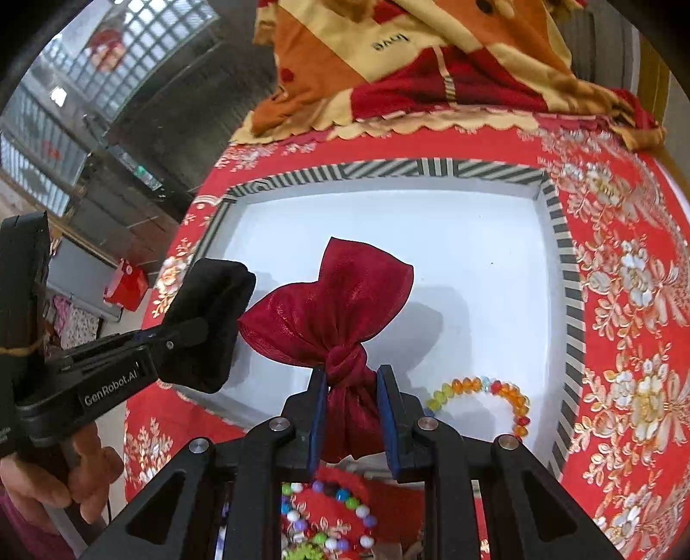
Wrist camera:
Range to the surface at (211, 98)?
Answer: 509 millimetres
From where this photo was taken, how far away is the surface at (299, 160)?
Answer: 310 millimetres
What distance is the surface at (447, 238) from the camera at?
Answer: 193 millimetres
Depth check: which is nearer the camera, the surface at (175, 313) or the surface at (541, 129)?
Answer: the surface at (175, 313)
distance camera the surface at (305, 269)
Answer: 228 millimetres
